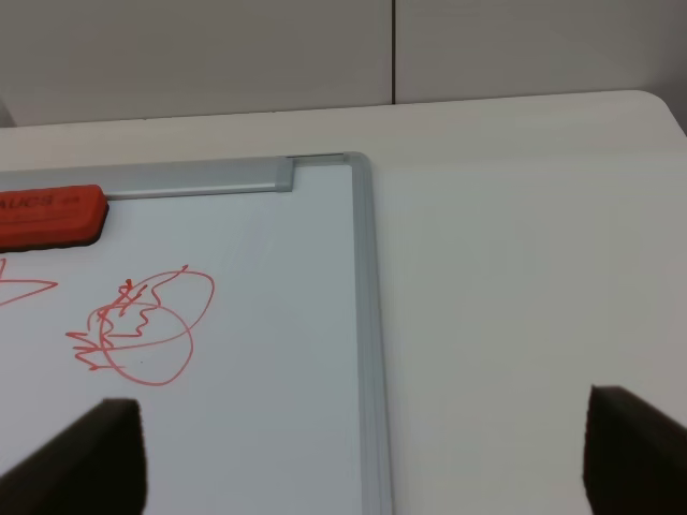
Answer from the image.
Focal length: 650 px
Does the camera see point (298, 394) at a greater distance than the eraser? No
